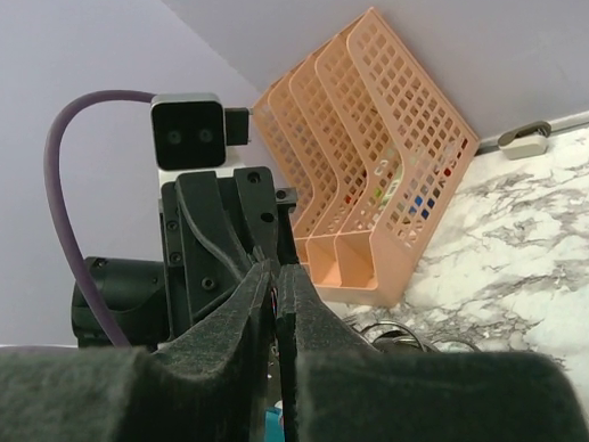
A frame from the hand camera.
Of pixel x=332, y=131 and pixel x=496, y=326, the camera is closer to pixel x=496, y=326.
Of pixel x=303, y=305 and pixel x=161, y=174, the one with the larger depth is pixel x=161, y=174.
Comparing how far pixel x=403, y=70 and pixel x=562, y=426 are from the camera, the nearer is pixel x=562, y=426.
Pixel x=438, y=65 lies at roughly 0.653 m from the camera.
